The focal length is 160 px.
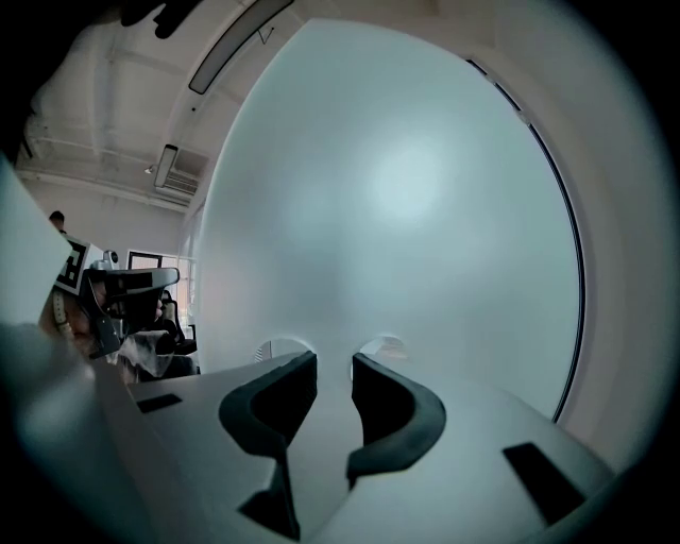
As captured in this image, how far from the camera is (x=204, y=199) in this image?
209.0cm

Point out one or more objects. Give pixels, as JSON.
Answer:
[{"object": "glass door", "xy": [425, 213]}]
